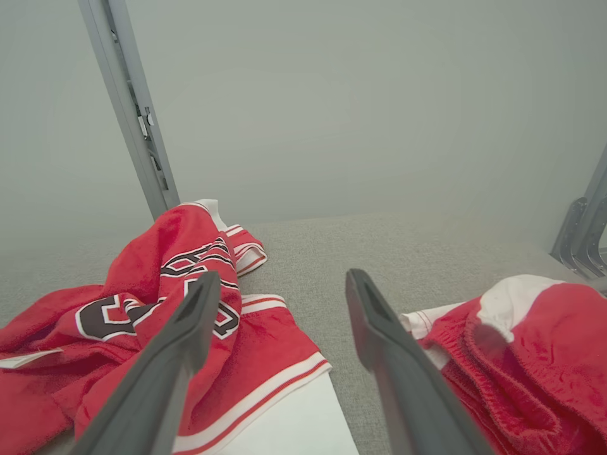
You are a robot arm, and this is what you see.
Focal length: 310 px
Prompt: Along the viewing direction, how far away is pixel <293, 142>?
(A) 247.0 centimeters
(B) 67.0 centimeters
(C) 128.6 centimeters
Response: (B) 67.0 centimeters

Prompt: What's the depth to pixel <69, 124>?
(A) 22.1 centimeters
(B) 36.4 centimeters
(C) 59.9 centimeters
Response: (C) 59.9 centimeters

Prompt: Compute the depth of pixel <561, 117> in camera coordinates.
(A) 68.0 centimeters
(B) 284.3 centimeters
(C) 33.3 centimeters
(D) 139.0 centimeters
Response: (A) 68.0 centimeters

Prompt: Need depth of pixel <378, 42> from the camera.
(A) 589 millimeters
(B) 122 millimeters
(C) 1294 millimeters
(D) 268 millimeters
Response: (A) 589 millimeters

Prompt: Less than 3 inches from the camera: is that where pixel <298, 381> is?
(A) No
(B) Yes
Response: (A) No

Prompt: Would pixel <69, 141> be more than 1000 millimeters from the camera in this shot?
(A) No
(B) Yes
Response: (A) No

